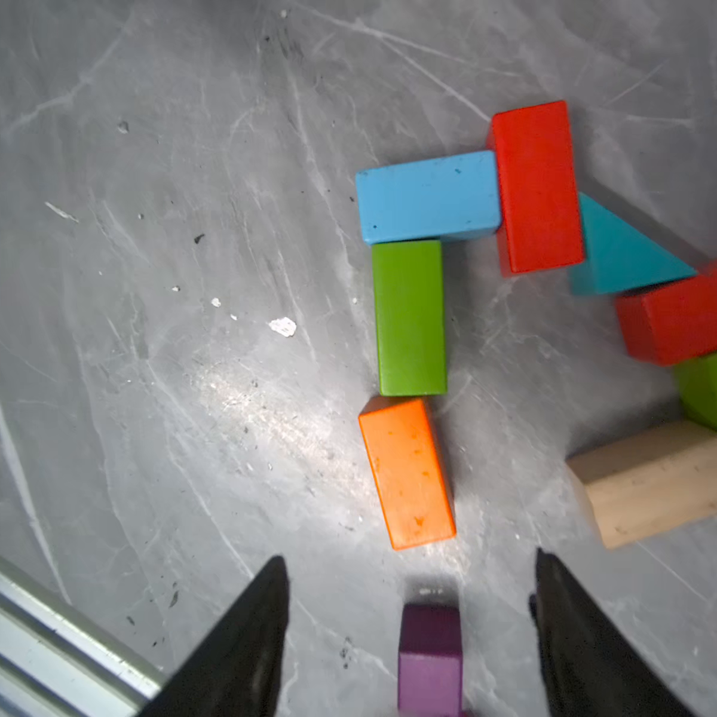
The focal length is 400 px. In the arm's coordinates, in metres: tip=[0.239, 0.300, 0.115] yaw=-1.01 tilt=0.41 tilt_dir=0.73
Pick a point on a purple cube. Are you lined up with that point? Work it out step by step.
Purple cube: pixel (429, 658)
Going straight down, the gripper lands at: (408, 468)
Offset right in the image ≈ 0.011 m
Offset up in the image ≈ -0.082 m
Image right, in the arm's axes = (cos(yaw), sin(yaw)) = (cos(-1.01), sin(-1.01)) = (0.532, -0.847)
Image up, in the arm's axes = (-sin(yaw), cos(yaw)) = (0.847, 0.532)
Move = offset right * image right + offset up * image up = 0.011 * (0.532, -0.847) + (-0.082) * (0.847, 0.532) = (-0.064, -0.053) m
Goal = tip + move = (0.239, 0.300) + (-0.064, -0.053) = (0.175, 0.247) m
Length of the move = sqrt((-0.064)^2 + (-0.053)^2) = 0.083 m
Lined up (within 0.02 m)? 0.083 >= 0.02, so no
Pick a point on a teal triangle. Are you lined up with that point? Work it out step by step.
Teal triangle: pixel (617, 254)
Going straight down, the gripper lands at: (408, 468)
Offset right in the image ≈ 0.082 m
Offset up in the image ≈ 0.083 m
Image right, in the arm's axes = (cos(yaw), sin(yaw)) = (cos(-1.01), sin(-1.01)) = (0.532, -0.847)
Image up, in the arm's axes = (-sin(yaw), cos(yaw)) = (0.847, 0.532)
Move = offset right * image right + offset up * image up = 0.082 * (0.532, -0.847) + 0.083 * (0.847, 0.532) = (0.114, -0.025) m
Goal = tip + move = (0.239, 0.300) + (0.114, -0.025) = (0.353, 0.275) m
Length of the move = sqrt(0.114^2 + (-0.025)^2) = 0.117 m
Lined up (within 0.02 m)? 0.117 >= 0.02, so no
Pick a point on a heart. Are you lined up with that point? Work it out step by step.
Heart: pixel (535, 204)
Going straight down, the gripper lands at: (408, 468)
Offset right in the image ≈ 0.049 m
Offset up in the image ≈ 0.102 m
Image right, in the arm's axes = (cos(yaw), sin(yaw)) = (cos(-1.01), sin(-1.01)) = (0.532, -0.847)
Image up, in the arm's axes = (-sin(yaw), cos(yaw)) = (0.847, 0.532)
Move = offset right * image right + offset up * image up = 0.049 * (0.532, -0.847) + 0.102 * (0.847, 0.532) = (0.112, 0.013) m
Goal = tip + move = (0.239, 0.300) + (0.112, 0.013) = (0.351, 0.313) m
Length of the move = sqrt(0.112^2 + 0.013^2) = 0.113 m
Lined up (within 0.02 m)? 0.113 >= 0.02, so no
